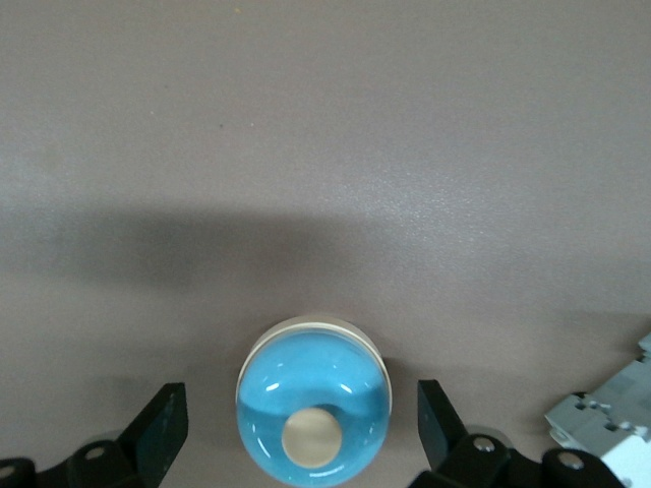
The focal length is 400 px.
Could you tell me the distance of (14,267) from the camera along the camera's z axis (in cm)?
16.5

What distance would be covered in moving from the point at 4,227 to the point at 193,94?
98mm

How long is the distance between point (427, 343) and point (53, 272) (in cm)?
16.3

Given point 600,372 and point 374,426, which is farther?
point 600,372

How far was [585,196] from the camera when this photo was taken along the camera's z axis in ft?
0.554

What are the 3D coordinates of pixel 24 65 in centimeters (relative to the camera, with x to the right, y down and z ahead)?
(-12.6, -7.5, 16.2)

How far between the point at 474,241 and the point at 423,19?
0.096m

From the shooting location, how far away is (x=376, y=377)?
145mm

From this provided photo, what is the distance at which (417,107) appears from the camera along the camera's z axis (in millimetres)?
166

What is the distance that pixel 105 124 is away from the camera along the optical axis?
0.163 meters

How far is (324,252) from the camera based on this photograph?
0.168 meters

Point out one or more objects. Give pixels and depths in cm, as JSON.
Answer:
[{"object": "cream button", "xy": [313, 414], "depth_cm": 13.0}]

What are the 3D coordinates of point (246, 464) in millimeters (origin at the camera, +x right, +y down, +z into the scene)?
(-35, 96, 171)

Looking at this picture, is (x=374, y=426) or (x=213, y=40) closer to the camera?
(x=374, y=426)

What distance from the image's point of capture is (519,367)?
6.73 inches

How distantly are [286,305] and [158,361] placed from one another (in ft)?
0.197

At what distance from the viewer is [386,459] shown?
0.564ft
